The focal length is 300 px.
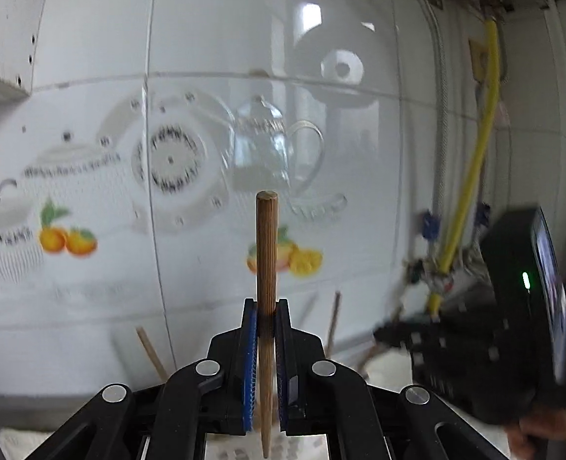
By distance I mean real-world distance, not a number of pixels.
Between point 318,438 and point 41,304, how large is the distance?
359mm

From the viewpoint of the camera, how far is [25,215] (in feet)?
0.726

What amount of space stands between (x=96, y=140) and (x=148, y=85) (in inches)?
2.86

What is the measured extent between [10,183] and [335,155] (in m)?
0.367

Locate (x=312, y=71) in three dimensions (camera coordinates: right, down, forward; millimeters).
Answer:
(36, -184, 319)

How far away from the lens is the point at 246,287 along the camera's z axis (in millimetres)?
347

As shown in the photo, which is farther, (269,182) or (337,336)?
(337,336)

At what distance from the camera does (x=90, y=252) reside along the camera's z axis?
0.262 meters

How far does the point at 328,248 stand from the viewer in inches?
15.12

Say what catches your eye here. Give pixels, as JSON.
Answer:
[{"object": "brown wooden chopstick", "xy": [266, 287]}]

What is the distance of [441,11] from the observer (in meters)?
0.386

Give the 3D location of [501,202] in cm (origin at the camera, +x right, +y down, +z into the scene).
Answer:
(48.0, -6.1, 53.8)

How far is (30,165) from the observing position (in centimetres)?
21.4

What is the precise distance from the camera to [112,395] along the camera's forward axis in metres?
0.061

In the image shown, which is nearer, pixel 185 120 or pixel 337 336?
pixel 185 120

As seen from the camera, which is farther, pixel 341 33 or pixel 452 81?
pixel 452 81

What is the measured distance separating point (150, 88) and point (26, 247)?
20.7cm

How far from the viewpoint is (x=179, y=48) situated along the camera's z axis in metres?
0.252
